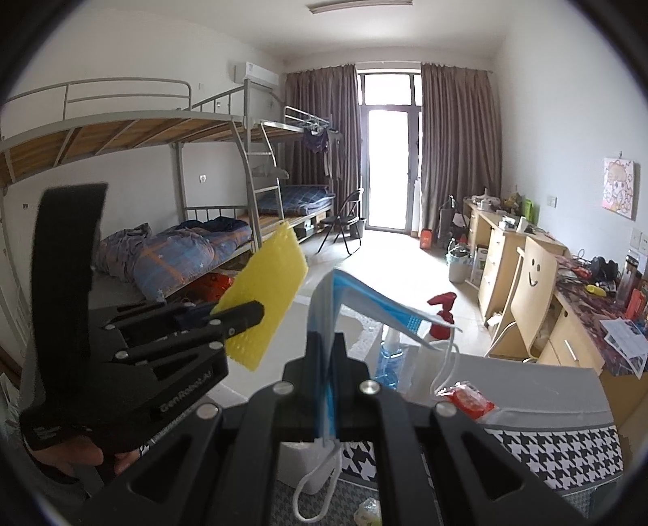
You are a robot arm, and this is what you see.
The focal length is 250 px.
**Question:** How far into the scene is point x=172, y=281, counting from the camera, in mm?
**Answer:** roughly 1088 millimetres

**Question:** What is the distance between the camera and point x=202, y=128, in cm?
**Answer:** roughly 154 centimetres

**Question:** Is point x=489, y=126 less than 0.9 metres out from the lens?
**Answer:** nope

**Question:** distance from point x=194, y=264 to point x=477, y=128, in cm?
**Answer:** roughly 354 centimetres

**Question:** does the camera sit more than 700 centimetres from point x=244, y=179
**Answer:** nope

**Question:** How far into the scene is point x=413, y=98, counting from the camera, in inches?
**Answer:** roughly 106 inches

